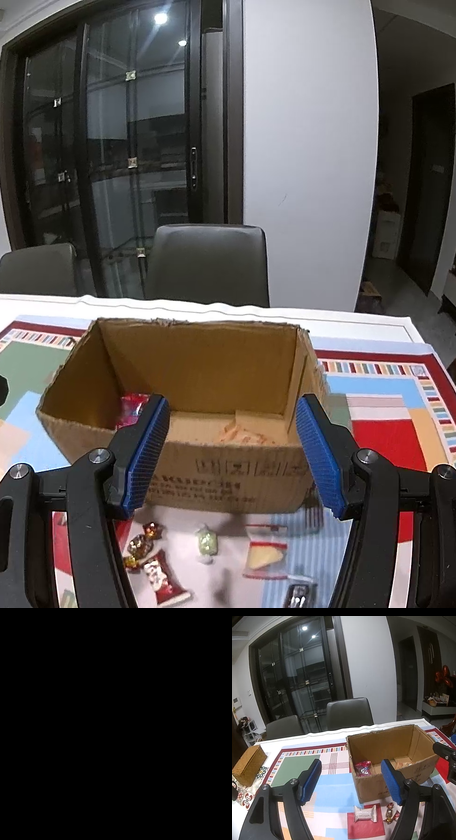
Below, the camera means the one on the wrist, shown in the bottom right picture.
> Is the gold-red candy at (389, 812) farther from the camera than the red packet at (363, 768)?
Options: No | Yes
No
> Tell me the distance from the viewpoint to the point at (428, 753).
Options: 122 mm | 228 mm
228 mm
> Quick check: how far is the point at (428, 753) from the point at (292, 701)?
Options: 3044 mm | 1648 mm
1648 mm
> Looking at this photo, what's the depth of the open cardboard box at (393, 747)?
Options: 207 mm | 327 mm
327 mm
> Give me the range from the camera to the point at (319, 659).
Options: 1149 mm | 2507 mm
1149 mm
> Distance of the white wrapped bar at (365, 813) from the lens?
Options: 399 mm | 196 mm
196 mm
> Range to the point at (263, 722)?
Options: 1484 mm | 2975 mm
1484 mm
> What's the straight distance from the point at (304, 698) over to the gold-red candy at (389, 812)?
Options: 3326 mm | 1552 mm
1552 mm
